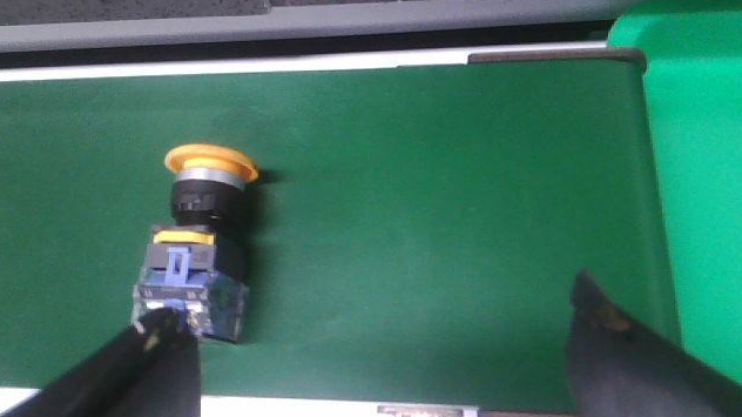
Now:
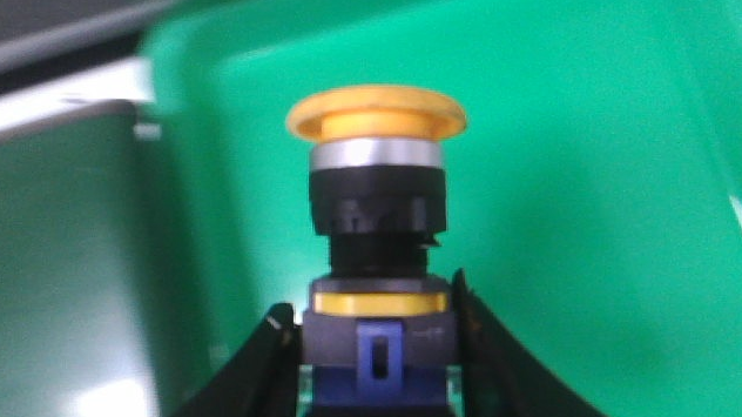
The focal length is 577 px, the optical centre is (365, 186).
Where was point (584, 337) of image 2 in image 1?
out of view
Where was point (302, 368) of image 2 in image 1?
on the gripper
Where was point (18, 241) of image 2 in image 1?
[545, 135]
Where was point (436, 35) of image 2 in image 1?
out of view
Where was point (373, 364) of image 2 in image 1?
moved
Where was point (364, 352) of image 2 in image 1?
moved
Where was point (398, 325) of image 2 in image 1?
moved
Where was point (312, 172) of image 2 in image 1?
moved
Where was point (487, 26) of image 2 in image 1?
out of view
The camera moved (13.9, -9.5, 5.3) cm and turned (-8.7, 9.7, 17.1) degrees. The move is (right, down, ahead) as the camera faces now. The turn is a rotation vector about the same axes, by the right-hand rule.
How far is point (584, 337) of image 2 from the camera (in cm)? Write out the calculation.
Match in image 1: out of view, so can't triangulate
Depth by eye ≈ 24.8 cm
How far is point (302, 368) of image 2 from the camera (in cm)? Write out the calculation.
Match in image 1: it moves with the camera, so can't triangulate
Depth by eye ≈ 8.7 cm
